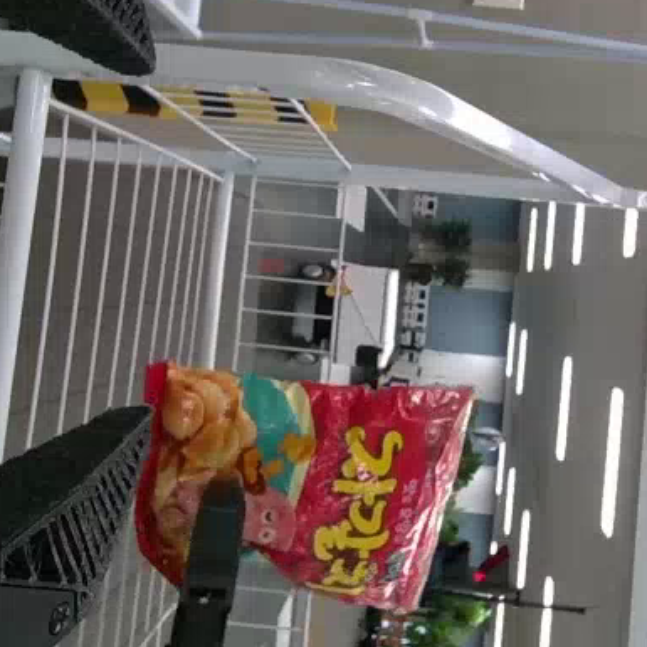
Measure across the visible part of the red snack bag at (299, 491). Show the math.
Actual size ≈ 12.6 cm
Edges: (292, 579), (309, 383)
Size in pixels = √((309 - 292)² + (579 - 383)²) = 197 px
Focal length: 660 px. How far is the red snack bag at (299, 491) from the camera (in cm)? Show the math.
Distance from the camera = focal length · actual size / size in pixels = 660 · 12.6 / 197 = 42.2 cm
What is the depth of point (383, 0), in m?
1.578
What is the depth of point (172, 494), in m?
0.407
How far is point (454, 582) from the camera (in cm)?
596.8
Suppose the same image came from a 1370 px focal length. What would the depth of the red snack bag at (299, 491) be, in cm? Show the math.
Distance from the camera = focal length · actual size / size in pixels = 1370 · 12.6 / 197 = 87.6 cm
